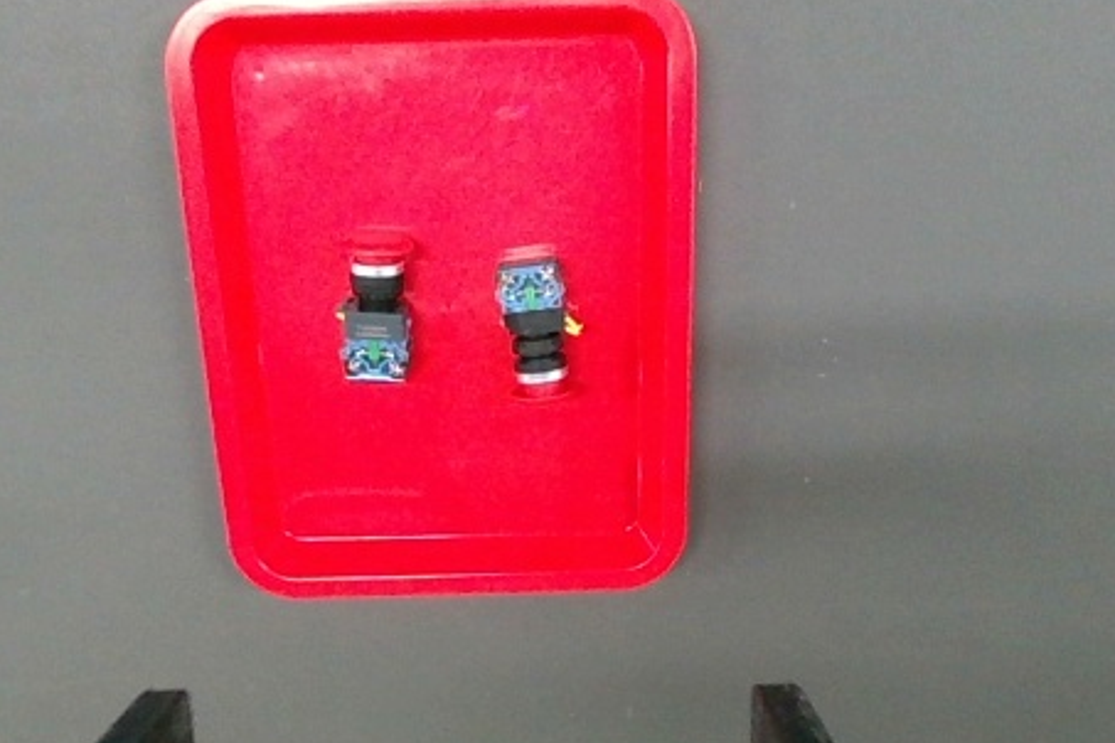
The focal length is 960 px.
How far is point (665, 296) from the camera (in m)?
0.516
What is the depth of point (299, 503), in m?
0.570
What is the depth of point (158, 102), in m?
0.502
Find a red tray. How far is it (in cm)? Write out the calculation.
Position in the image: (471, 119)
Opposite edges: (198, 296), (690, 283)
Size in the image = sqrt((690 - 198)**2 + (296 - 283)**2) = 492 px
Real size ~ 26.4 cm
Depth = focal length * real size / size in the image = 960 * 26.4 / 492 = 51.5 cm
